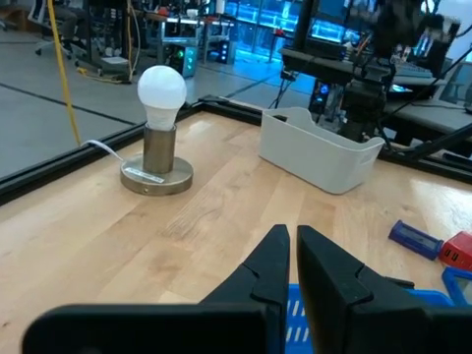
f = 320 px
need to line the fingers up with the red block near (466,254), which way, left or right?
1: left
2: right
2

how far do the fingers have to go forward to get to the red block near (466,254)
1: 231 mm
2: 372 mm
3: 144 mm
1

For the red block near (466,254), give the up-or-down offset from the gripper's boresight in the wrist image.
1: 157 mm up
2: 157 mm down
2

